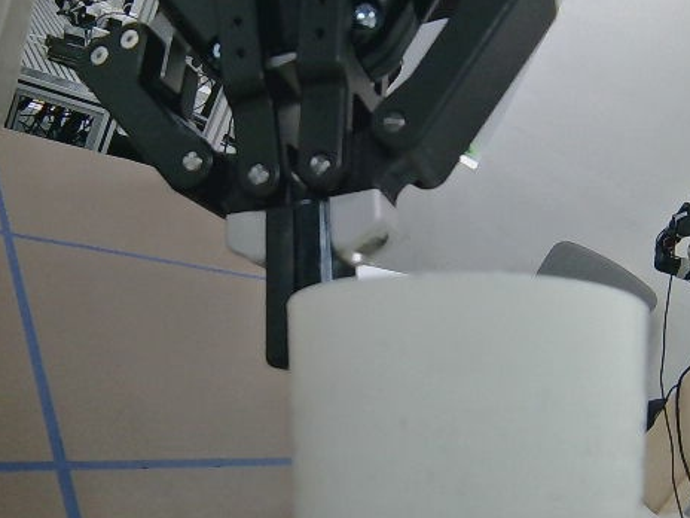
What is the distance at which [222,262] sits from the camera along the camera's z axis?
1.05 metres

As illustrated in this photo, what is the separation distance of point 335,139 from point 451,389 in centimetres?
7.7

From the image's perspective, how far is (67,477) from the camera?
54.0 cm

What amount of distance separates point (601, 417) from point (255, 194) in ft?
0.32

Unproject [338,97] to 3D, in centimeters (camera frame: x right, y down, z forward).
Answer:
(-0.2, -4.0, 17.2)

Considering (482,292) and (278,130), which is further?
(278,130)

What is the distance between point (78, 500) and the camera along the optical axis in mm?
523

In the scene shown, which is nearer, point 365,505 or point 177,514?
point 365,505

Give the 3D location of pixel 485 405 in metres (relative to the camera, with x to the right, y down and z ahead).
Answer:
(0.024, 0.025, 0.115)

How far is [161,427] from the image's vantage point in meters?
0.64

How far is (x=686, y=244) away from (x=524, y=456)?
1.32m

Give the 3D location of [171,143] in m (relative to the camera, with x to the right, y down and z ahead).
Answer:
(-0.047, -0.032, 0.189)

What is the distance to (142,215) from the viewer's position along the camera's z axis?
3.551ft

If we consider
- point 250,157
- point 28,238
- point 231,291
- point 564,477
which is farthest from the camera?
point 231,291

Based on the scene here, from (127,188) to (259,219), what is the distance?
1.05 m

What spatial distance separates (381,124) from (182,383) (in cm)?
60.5

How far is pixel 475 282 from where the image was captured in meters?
0.12

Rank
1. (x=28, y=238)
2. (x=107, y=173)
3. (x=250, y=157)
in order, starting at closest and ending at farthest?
(x=250, y=157) → (x=28, y=238) → (x=107, y=173)

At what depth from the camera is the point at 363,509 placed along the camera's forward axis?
119 mm

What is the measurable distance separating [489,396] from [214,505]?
1.699 ft

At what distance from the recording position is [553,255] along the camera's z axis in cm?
277.5

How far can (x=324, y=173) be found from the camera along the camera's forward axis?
0.17 metres

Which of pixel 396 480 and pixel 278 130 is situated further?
pixel 278 130
